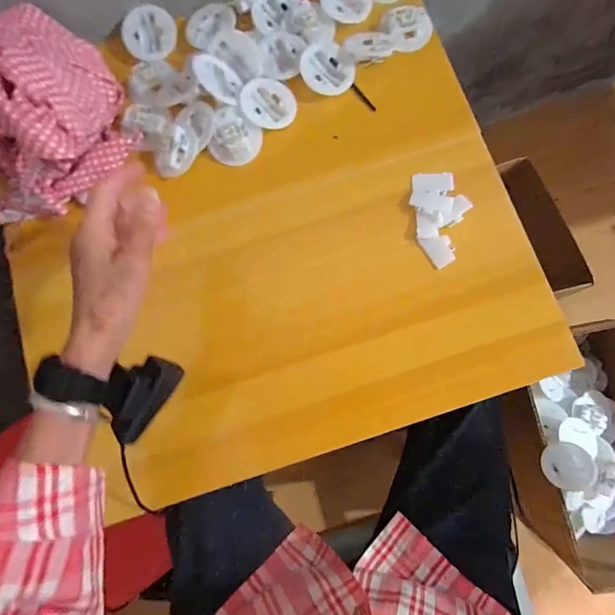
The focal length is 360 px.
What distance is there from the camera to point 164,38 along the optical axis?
18.98 inches

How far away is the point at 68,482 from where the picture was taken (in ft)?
0.845

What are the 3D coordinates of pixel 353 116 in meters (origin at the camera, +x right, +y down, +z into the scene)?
(0.059, -0.237, 0.447)

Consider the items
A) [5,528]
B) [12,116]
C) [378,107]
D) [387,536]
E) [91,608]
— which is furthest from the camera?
[378,107]

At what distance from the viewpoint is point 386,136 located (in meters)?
0.440

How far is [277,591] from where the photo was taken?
0.365m

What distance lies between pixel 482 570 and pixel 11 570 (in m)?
0.417

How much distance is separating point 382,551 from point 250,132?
0.512 m

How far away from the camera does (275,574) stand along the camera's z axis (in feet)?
1.251

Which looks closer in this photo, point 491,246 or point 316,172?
point 491,246

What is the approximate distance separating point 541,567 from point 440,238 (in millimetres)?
933

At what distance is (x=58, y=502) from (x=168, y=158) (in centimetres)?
36.3

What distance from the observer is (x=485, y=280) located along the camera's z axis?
39.8 centimetres

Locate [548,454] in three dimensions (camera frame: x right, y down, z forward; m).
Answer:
(0.369, 0.224, 0.527)

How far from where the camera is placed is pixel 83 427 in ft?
0.860

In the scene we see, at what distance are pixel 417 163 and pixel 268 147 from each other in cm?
18.3

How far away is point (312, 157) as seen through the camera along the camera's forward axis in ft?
1.469

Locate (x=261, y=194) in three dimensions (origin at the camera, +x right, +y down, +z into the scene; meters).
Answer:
(-0.055, -0.138, 0.444)

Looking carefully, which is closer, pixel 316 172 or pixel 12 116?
pixel 12 116

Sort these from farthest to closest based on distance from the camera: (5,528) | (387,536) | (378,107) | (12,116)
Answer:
1. (378,107)
2. (387,536)
3. (12,116)
4. (5,528)

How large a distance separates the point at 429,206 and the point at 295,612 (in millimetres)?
445

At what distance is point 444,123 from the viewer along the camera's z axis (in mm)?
434

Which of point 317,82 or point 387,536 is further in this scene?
point 317,82
